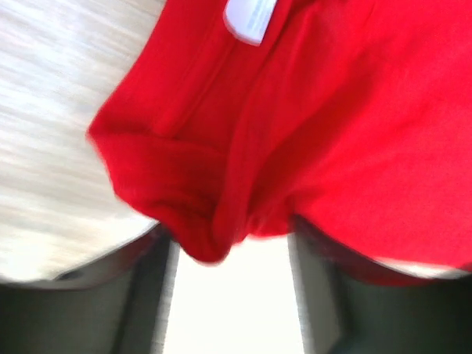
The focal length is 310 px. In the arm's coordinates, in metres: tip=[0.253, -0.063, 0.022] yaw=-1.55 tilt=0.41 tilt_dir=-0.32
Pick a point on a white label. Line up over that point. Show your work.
White label: pixel (255, 12)
Going straight down, the gripper lands at: (236, 219)
Offset right in the picture ≈ 0.008 m
Offset up in the picture ≈ 0.088 m
Picture right, in the arm's axes = (cos(yaw), sin(yaw)) = (cos(-1.55), sin(-1.55)) = (0.021, -1.000)
Picture up, in the arm's axes = (-sin(yaw), cos(yaw)) = (1.000, 0.021)
Move = offset right × picture right + offset up × picture up = 0.008 × (0.021, -1.000) + 0.088 × (1.000, 0.021) = (0.088, -0.006) m
New position = tip + move = (0.253, -0.063) + (0.088, -0.006) = (0.341, -0.069) m
Distance to move = √(0.088² + (-0.006)²) = 0.088 m
Lined up to begin with (within 0.02 m)? 0.088 ≥ 0.02, so no
